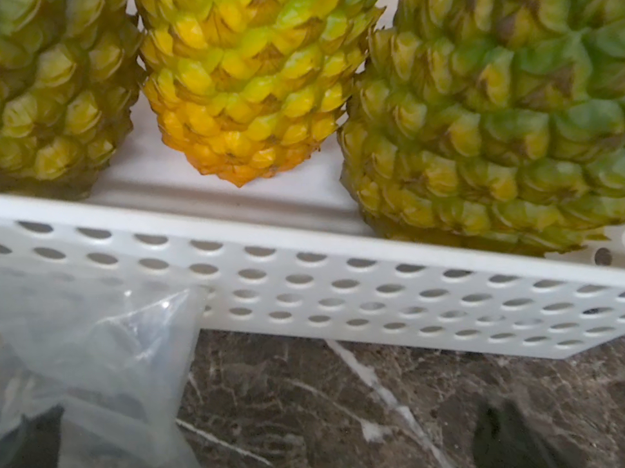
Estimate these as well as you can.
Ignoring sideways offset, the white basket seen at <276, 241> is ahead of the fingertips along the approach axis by 2.8 centimetres.
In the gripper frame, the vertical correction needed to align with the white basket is 2.9 centimetres up.
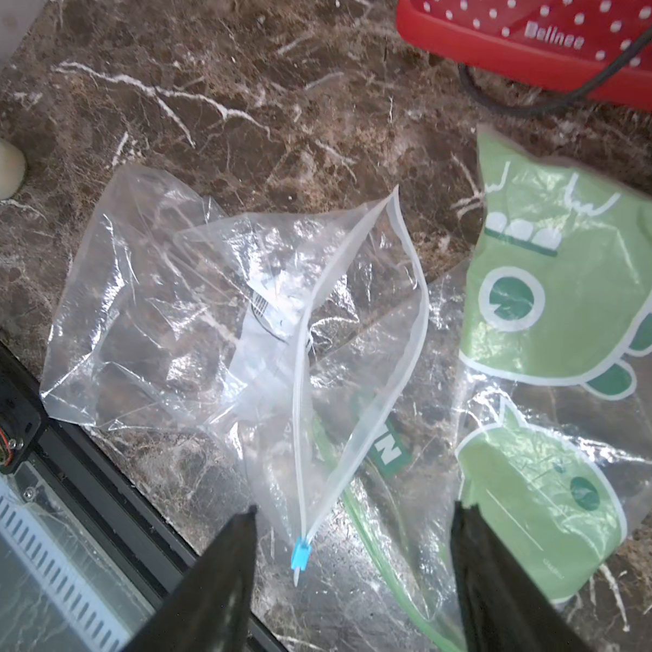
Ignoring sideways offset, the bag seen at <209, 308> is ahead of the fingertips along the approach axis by 26.5 centimetres.
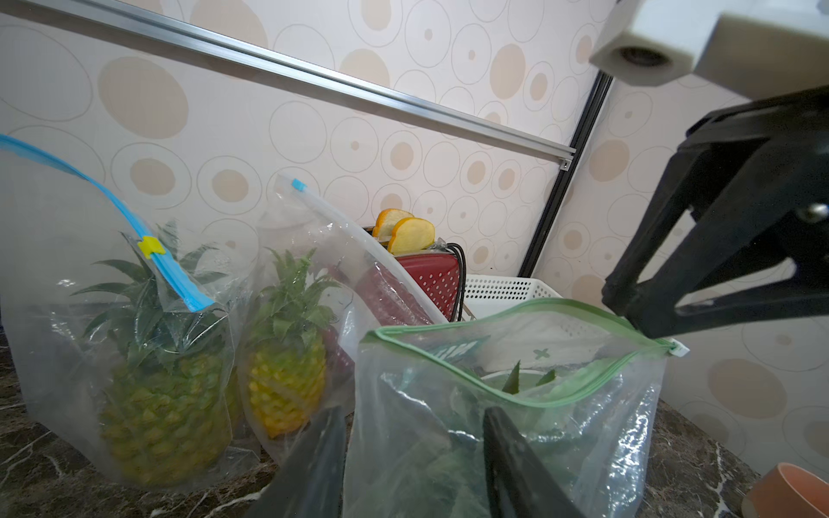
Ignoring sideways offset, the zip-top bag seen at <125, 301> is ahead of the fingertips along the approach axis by 13.1 centimetres.
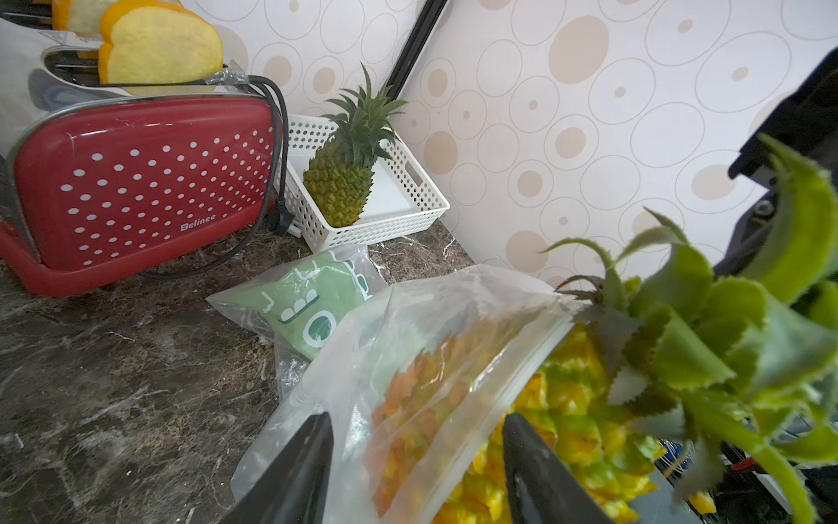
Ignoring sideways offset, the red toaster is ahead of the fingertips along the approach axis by 20.1 centimetres.
